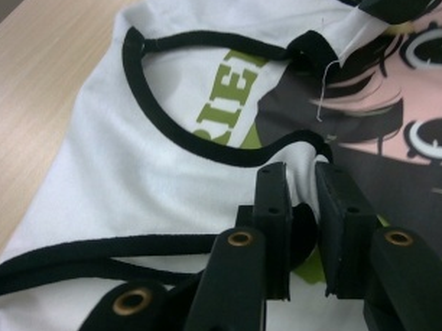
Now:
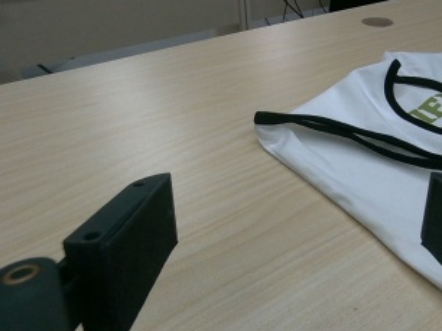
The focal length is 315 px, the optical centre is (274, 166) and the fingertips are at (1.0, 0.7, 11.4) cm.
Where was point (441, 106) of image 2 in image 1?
[239, 76]
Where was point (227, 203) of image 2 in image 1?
out of view
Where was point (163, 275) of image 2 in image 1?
out of view
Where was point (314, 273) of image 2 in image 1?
out of view
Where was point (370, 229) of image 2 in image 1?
out of view
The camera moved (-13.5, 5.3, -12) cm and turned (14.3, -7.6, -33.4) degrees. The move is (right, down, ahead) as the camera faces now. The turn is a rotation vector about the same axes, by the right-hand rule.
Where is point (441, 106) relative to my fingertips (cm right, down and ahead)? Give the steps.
In image 1: (239, 76)
Lens distortion: small
With the camera's turn undone = (239, 76) rotated by (-14.3, 7.6, 33.4) degrees = (311, 160)
Shift in x = 311 - 441 = -130 px
Pixels from centre = 311 - 274 = 37 px
Depth = (focal length × move right - pixels from centre × move ahead) / shift = (315 × (-13.5) - 37 × (-12)) / (-130) = (-4252.5 - (-444)) / (-130) = -3808.5 / (-130) = 29.3 cm
Right of the camera ≈ 15.7 cm
Down from the camera ≈ -5.7 cm
From the fingertips = (right, down, depth) - fingertips = (15.7, -5.7, 29.3) - (1.0, 0.7, 11.4) = (14.7, -6.4, 17.9) cm
If I closed now, would that point be between the fingertips? no
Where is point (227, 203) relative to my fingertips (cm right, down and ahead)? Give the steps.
In image 1: out of view, so can't triangulate
Estimated depth ≈ 21.3 cm
Right of the camera = (x - centre x) × depth / focal length = (227 - 274) × 21.3 / 315 = -3.2 cm
Down from the camera = (y - centre y) × depth / focal length = (203 - 166) × 21.3 / 315 = 2.5 cm
From the fingertips = (right, down, depth) - fingertips = (-3.2, 2.5, 21.3) - (1.0, 0.7, 11.4) = (-4.2, 1.8, 9.9) cm
If I closed now, would that point be between the fingertips? no
